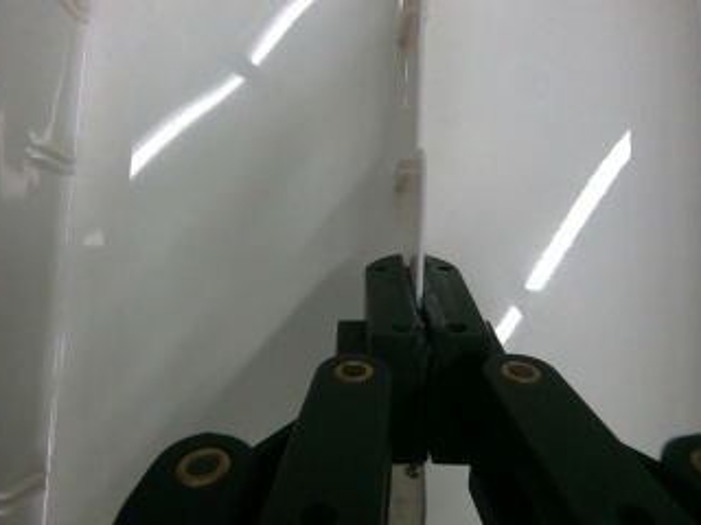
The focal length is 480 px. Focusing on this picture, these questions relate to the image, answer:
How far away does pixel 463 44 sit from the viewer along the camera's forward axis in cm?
18.7

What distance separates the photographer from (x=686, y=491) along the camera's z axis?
5.7 centimetres

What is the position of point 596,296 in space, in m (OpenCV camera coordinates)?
(0.095, 0.013, 0.180)

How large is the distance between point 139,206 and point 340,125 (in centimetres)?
8.2

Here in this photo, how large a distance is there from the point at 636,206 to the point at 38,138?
22.3cm

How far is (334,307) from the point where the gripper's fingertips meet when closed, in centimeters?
6.9

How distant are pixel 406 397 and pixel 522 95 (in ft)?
0.490

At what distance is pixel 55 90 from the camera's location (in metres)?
0.174

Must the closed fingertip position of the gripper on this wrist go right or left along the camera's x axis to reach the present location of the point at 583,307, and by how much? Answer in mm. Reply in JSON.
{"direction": "right", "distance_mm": 76}

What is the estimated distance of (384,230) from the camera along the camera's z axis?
0.181m

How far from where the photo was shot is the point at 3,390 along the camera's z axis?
0.151 m

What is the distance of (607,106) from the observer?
0.187 m

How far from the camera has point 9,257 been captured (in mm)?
153

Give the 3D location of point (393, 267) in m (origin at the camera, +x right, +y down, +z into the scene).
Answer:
(0.012, 0.002, 0.132)

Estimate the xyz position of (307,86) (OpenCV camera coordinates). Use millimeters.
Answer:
(-17, -69, 186)

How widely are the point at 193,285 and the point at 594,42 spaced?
18.6cm

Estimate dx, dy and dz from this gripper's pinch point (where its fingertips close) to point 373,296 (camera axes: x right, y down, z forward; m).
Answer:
(-0.008, 0.000, -0.011)

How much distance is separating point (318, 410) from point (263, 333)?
0.114m

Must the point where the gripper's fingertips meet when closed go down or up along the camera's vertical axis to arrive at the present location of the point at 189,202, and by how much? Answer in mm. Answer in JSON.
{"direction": "up", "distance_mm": 30}

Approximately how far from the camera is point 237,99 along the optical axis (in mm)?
185

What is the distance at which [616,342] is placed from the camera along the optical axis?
0.179 metres

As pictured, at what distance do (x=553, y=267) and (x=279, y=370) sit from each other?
0.364 feet
